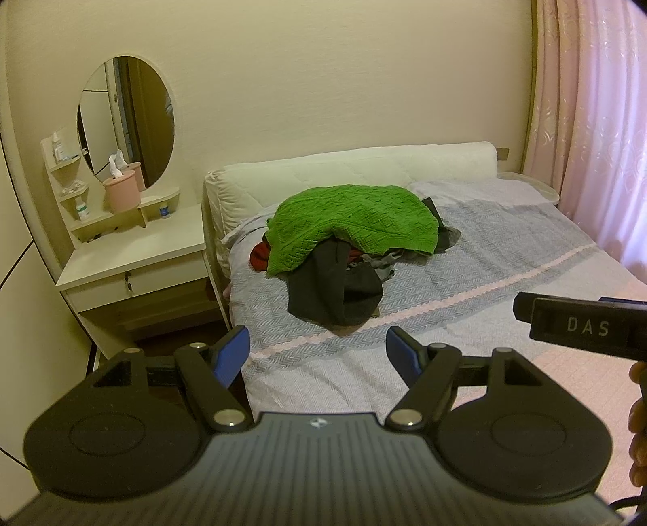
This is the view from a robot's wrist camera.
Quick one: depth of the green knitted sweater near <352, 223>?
~72.9 centimeters

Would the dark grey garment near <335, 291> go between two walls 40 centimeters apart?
Yes

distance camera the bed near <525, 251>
~92.9 centimeters

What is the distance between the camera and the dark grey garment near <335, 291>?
~65.7 centimeters

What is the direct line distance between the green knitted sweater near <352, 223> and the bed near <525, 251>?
~70.6 centimeters

